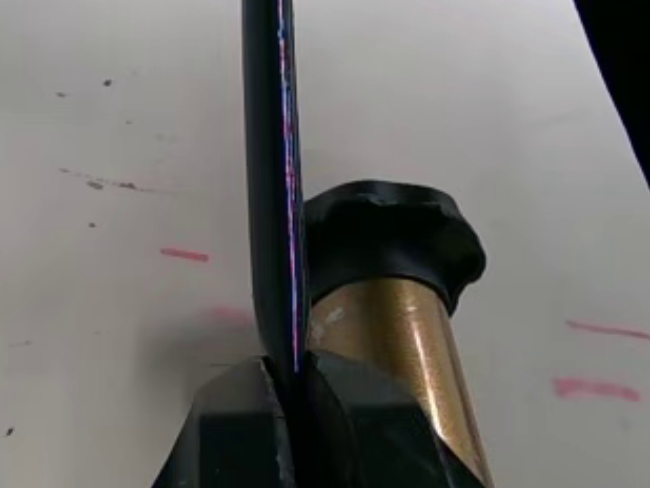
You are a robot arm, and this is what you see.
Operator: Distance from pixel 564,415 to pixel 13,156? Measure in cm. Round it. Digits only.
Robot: 14
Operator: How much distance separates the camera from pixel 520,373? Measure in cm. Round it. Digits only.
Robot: 19
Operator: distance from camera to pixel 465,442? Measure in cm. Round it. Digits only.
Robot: 14
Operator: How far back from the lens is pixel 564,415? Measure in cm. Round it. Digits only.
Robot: 18
